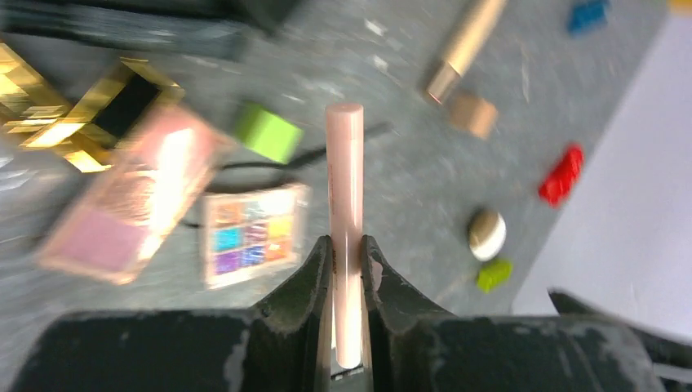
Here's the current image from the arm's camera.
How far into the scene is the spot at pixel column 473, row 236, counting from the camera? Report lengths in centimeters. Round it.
Approximately 45 centimeters.

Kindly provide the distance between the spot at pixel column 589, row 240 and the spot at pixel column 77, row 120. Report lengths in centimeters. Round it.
Around 79 centimeters, point to point.

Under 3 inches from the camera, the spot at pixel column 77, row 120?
no

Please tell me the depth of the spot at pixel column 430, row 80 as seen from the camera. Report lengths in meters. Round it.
It's about 0.30 meters away.

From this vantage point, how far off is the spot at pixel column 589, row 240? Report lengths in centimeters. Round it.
The spot at pixel column 589, row 240 sits about 68 centimeters away.

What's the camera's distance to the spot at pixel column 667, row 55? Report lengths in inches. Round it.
I'd estimate 24 inches.

